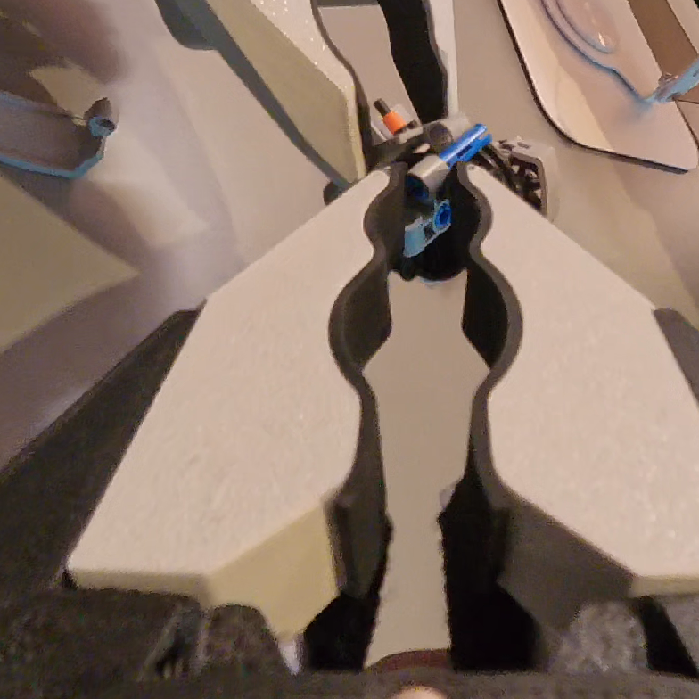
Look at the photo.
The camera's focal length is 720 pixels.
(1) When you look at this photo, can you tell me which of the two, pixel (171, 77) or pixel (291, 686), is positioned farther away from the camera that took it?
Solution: Pixel (171, 77)
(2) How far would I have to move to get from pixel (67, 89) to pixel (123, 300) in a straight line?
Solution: 7.6 cm
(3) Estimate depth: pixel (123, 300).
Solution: 22.4 cm
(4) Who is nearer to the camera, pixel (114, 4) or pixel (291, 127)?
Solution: Pixel (291, 127)
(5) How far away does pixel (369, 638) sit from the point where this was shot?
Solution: 22.7 cm
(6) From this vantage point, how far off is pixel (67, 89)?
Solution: 23.7 cm
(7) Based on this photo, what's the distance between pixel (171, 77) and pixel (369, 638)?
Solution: 20.1 cm
